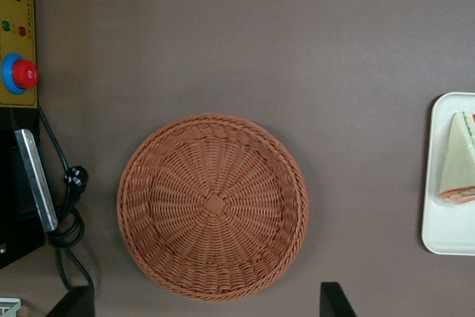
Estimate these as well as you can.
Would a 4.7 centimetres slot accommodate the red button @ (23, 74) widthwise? yes
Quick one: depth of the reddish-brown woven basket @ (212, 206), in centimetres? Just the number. 63.3
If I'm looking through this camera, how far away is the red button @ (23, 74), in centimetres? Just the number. 55.4
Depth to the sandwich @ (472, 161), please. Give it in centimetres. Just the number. 58.2
